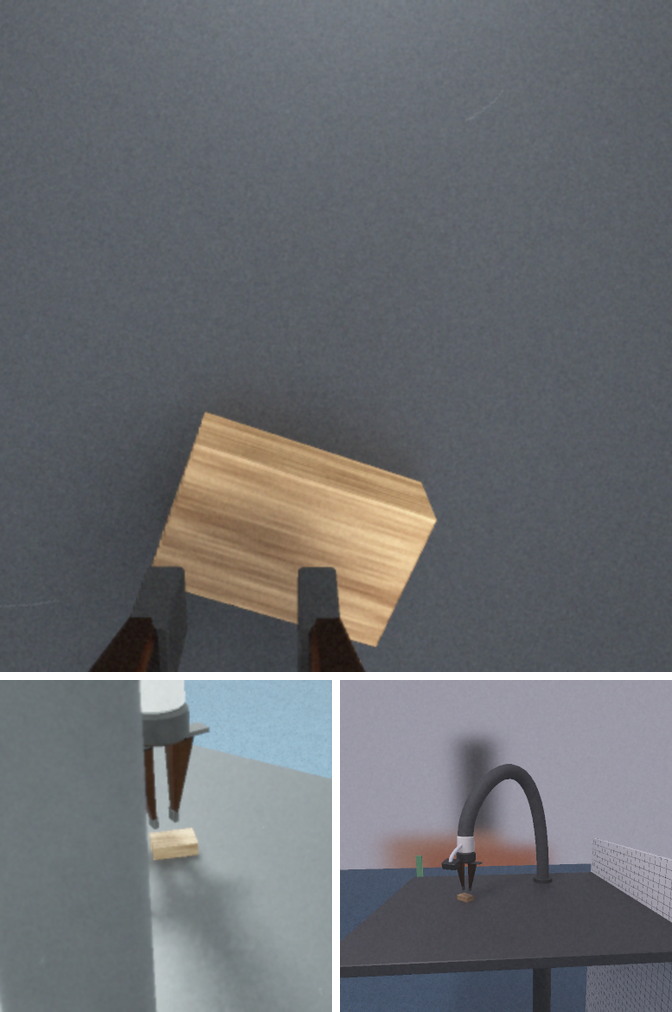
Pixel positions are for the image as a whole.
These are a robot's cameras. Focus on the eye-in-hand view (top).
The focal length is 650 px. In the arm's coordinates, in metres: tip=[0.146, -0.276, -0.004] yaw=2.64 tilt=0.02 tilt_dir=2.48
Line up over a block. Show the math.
Block: pixel (290, 523)
Spot straight below the gripper: (248, 533)
Offset right in the picture ≈ 0.010 m
Offset up in the picture ≈ 0.003 m
Picture right, in the arm's axes = (cos(yaw), sin(yaw)) = (cos(2.64), sin(2.64)) = (-0.877, 0.481)
Picture up, in the arm's axes = (-sin(yaw), cos(yaw)) = (-0.481, -0.877)
Move = offset right · picture right + offset up · picture up = 0.010 · (-0.877, 0.481) + 0.003 · (-0.481, -0.877) = (-0.010, 0.002) m
New position = tip + move = (0.146, -0.276) + (-0.010, 0.002) = (0.136, -0.274) m
Distance to move = √((-0.010)² + 0.002²) = 0.010 m
Lined up before moving (within 0.02 m)? 0.010 < 0.02, so yes
